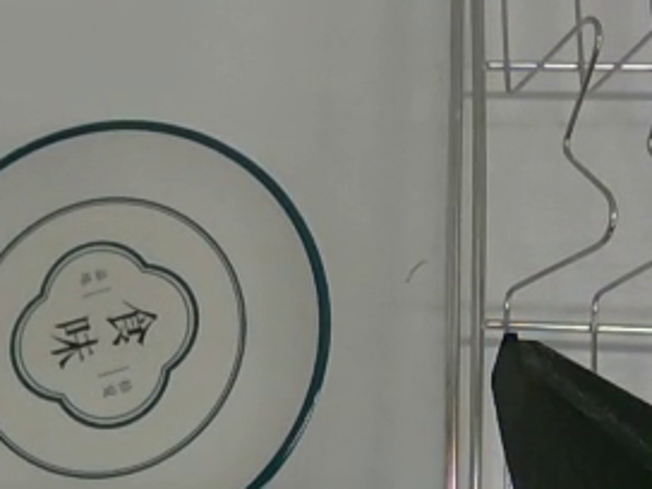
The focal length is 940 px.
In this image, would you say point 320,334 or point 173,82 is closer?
point 320,334

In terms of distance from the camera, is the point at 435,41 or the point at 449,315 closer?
the point at 449,315

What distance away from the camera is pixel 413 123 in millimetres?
409

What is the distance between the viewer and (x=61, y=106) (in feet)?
1.397

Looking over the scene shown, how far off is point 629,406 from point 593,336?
265mm

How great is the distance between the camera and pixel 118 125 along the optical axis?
0.418 metres

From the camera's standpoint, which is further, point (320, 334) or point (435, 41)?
point (435, 41)

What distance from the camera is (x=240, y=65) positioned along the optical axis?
0.426 meters

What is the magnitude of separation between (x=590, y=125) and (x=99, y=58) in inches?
8.75

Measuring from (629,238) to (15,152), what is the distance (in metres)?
0.267

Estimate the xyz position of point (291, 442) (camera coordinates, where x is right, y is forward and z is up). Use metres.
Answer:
(-0.014, 0.362, -0.076)

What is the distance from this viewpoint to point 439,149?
0.404 m

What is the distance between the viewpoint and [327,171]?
40.4cm

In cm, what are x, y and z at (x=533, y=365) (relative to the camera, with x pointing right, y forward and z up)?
(2.9, 13.4, -1.7)

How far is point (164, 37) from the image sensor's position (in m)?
0.435

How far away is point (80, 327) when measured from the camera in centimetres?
38.7

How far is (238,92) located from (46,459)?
0.584ft

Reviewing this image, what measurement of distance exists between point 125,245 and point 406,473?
15.0cm

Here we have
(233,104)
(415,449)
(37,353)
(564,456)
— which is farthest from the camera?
(233,104)

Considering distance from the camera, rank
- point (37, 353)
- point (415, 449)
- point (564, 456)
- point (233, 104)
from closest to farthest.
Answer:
point (564, 456) → point (415, 449) → point (37, 353) → point (233, 104)

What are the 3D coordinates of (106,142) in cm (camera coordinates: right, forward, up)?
(-9.9, 41.7, 4.6)

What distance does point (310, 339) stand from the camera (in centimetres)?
37.8

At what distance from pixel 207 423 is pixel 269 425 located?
25 mm
